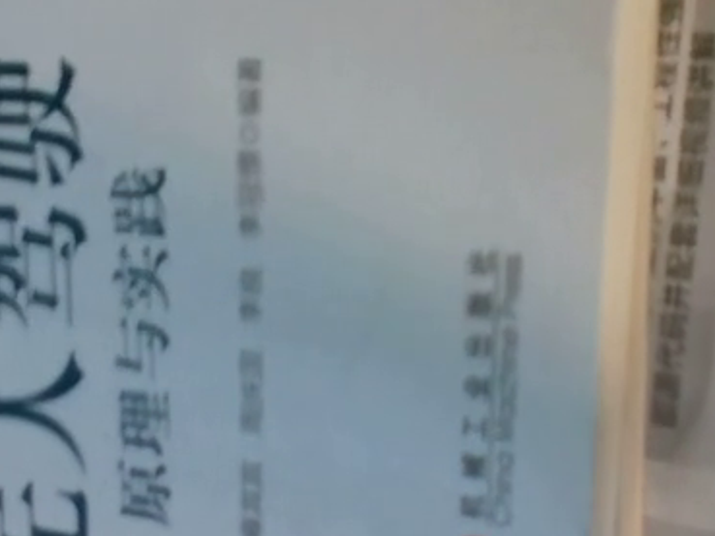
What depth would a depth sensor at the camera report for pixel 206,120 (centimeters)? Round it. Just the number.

13

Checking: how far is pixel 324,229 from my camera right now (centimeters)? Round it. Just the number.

13

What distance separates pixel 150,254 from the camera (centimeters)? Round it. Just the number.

14

